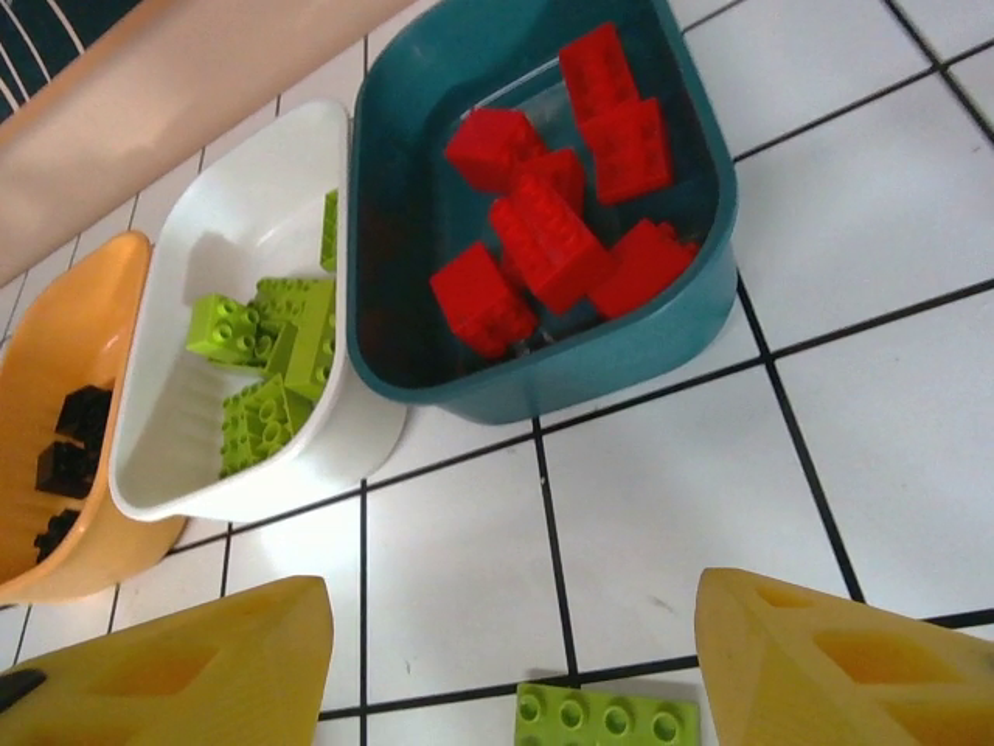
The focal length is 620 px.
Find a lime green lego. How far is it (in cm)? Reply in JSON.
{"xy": [556, 715], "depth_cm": 21.0}
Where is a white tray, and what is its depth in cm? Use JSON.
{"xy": [243, 226], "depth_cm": 43.3}
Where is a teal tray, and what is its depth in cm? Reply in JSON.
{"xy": [471, 53], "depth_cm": 35.5}
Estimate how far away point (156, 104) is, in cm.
55.3
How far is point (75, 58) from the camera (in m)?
0.511
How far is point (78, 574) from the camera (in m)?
0.334
